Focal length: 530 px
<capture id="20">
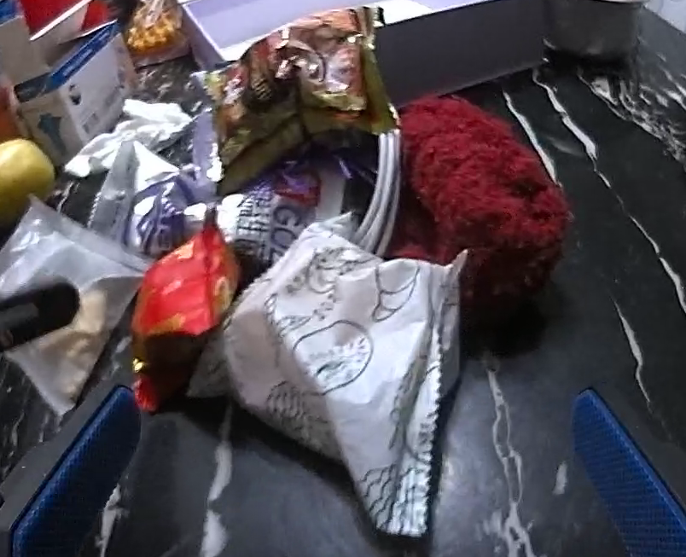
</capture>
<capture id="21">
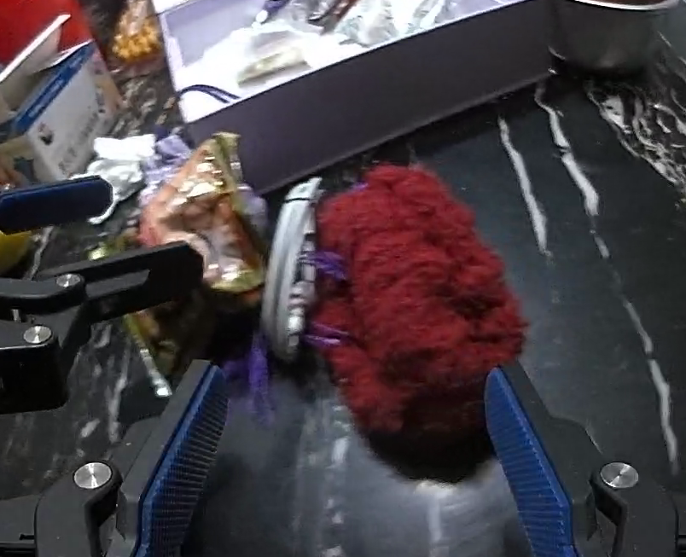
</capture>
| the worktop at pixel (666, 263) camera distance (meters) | 0.195 |
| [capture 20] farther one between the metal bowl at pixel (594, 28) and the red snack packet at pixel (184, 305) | metal bowl |
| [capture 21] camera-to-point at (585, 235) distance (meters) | 0.215 |
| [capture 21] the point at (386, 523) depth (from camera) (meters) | 0.161 |
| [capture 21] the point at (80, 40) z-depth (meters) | 0.381 |
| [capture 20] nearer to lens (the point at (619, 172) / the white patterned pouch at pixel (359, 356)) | white patterned pouch at pixel (359, 356) |
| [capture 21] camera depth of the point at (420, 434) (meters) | 0.152 |
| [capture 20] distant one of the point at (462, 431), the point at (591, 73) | point at (591, 73) |
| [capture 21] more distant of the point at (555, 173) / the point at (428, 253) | point at (555, 173) |
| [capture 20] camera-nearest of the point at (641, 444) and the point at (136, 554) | point at (641, 444) |
